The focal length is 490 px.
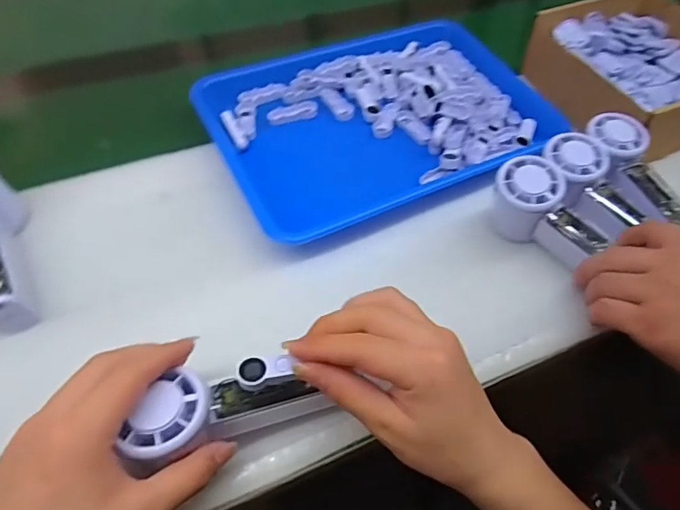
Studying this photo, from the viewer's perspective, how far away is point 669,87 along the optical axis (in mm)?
547

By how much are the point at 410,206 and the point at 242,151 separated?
7.10 inches

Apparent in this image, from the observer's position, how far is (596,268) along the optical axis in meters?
0.352

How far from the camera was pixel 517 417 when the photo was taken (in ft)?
2.181

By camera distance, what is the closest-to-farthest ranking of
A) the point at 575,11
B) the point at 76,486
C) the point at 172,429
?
the point at 76,486
the point at 172,429
the point at 575,11

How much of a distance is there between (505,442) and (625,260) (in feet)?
0.532

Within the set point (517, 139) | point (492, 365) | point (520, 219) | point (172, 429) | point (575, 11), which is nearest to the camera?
point (172, 429)

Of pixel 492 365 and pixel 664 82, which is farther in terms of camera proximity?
pixel 664 82

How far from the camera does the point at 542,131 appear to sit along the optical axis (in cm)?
51.7

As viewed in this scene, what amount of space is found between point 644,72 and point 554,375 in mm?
399

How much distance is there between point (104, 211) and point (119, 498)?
29.8 centimetres

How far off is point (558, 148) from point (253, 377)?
0.331 m

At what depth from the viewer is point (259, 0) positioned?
0.865 m

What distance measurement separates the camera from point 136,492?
0.870ft

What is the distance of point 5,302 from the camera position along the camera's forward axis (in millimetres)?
392

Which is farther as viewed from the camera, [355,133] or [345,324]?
[355,133]

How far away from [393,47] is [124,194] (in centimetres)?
35.1

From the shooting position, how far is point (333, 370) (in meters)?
0.284

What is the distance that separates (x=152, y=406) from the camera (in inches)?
11.86

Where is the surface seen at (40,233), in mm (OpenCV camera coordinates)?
(-252, -16, 469)

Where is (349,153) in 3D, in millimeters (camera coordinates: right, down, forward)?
(14, -103, 524)

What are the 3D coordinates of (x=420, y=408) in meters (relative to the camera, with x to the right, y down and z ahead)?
(0.046, 0.087, 0.267)
